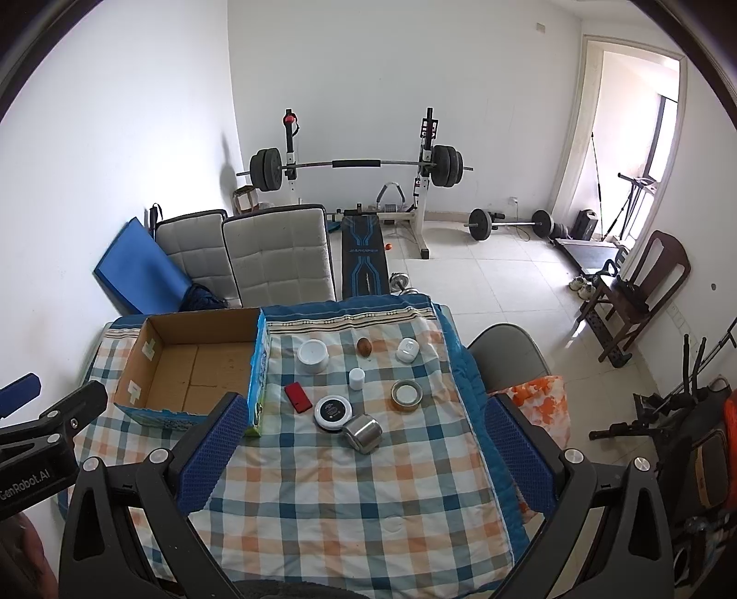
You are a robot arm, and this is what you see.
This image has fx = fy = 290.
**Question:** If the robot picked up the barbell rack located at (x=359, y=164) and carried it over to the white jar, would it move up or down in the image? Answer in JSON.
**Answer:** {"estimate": "down"}

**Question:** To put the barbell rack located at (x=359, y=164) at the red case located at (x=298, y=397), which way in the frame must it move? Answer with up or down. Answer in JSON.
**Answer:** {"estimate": "down"}

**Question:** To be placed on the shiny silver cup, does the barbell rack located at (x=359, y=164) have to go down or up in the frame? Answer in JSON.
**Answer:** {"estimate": "down"}

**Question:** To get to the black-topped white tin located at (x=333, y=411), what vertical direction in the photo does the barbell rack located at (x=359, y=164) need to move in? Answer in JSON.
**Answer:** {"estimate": "down"}

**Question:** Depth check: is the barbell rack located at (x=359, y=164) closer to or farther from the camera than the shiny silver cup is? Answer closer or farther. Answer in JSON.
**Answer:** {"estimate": "farther"}

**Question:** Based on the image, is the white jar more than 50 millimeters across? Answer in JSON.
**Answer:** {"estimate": true}

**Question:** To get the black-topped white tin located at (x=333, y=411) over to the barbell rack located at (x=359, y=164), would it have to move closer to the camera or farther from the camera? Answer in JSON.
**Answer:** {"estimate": "farther"}

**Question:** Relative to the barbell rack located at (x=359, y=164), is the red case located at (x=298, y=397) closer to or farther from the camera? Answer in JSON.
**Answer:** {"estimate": "closer"}

